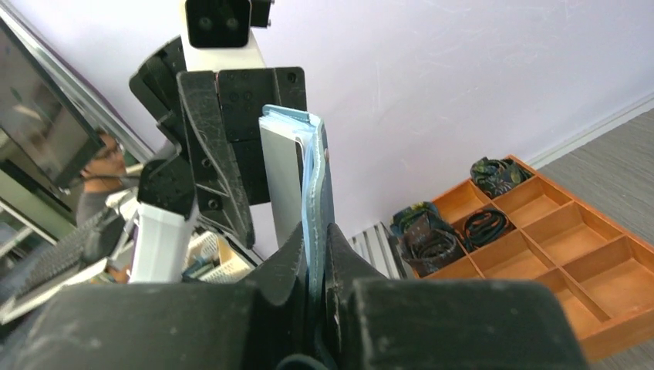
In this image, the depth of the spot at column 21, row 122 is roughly 0.581 m.
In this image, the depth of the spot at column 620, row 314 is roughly 0.378 m.
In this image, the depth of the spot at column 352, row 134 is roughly 0.676 m.
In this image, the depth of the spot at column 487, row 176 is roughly 0.570 m.
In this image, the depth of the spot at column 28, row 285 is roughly 0.693 m.
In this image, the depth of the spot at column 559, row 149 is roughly 0.632 m.
